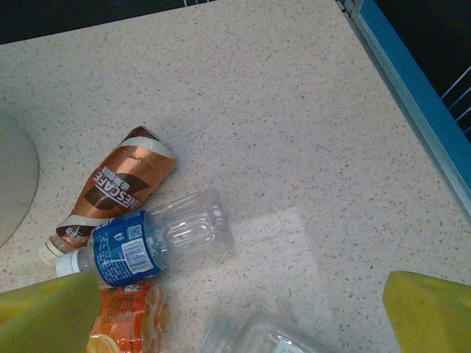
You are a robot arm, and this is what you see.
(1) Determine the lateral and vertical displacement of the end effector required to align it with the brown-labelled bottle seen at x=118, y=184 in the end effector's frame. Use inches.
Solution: The gripper should go 4.6 inches left and 2.2 inches down.
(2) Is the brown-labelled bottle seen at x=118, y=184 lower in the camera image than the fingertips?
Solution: No.
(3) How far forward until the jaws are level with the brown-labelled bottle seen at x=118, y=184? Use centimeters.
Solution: I'd say 17.8 centimeters.
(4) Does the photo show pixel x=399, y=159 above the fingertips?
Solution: Yes.
